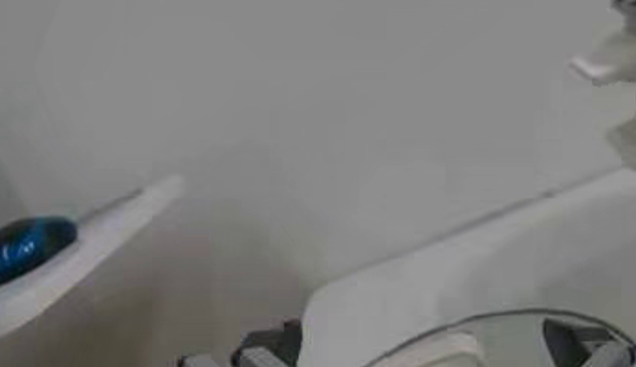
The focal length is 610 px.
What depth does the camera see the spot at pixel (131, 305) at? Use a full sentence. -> Measured from the camera, the spot at pixel (131, 305) is 859 mm away.
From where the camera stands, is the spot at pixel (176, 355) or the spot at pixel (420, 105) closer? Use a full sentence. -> In this photo, of the spot at pixel (176, 355) and the spot at pixel (420, 105), the one closer to the camera is the spot at pixel (420, 105).
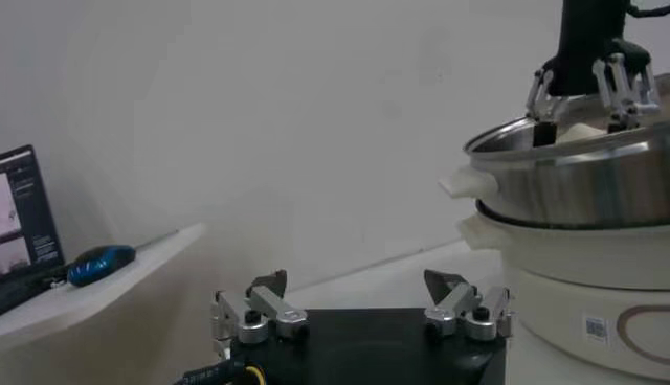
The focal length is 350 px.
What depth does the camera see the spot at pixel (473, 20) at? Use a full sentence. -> Measured from the camera, the spot at pixel (473, 20) is 626 mm away.
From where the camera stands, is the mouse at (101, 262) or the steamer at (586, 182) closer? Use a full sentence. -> In this photo, of the mouse at (101, 262) and the steamer at (586, 182), the one closer to the camera is the steamer.
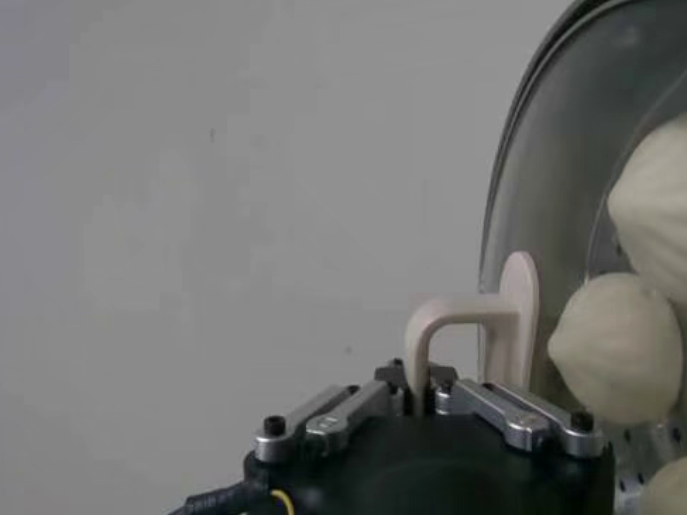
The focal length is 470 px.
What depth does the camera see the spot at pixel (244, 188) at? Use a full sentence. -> Measured from the camera, the spot at pixel (244, 188) is 496 mm away.
